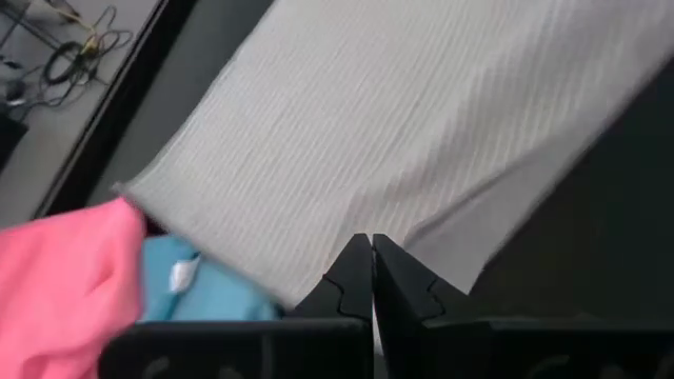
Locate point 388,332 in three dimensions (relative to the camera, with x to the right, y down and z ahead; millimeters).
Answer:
(12, 34, 82)

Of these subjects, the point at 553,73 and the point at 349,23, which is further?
the point at 349,23

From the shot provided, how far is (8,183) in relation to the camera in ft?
5.80

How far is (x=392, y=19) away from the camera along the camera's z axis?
31.6 centimetres

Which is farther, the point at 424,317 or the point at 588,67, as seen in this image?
the point at 588,67

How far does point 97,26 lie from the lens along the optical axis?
2057 millimetres

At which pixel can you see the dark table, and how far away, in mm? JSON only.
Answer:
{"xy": [600, 263], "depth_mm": 202}

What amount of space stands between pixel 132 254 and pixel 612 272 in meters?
0.33

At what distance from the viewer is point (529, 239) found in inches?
8.59

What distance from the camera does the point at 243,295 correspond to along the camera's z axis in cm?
24.2

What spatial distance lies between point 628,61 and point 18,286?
1.755ft

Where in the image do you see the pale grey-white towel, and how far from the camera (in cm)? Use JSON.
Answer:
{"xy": [390, 126], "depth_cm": 27.5}

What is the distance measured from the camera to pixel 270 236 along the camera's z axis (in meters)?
0.27

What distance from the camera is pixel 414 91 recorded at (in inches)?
11.04

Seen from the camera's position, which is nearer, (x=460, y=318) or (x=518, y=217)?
(x=460, y=318)

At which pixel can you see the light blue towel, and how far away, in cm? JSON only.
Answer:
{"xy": [200, 295], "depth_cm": 25.5}

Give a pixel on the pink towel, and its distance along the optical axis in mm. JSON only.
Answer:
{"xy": [63, 274], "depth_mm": 309}

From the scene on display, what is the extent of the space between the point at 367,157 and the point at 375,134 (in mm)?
21

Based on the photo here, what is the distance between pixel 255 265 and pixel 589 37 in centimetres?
30.3

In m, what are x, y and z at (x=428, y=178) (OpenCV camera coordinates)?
(0.065, -0.010, 0.250)

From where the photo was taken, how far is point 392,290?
0.247 ft
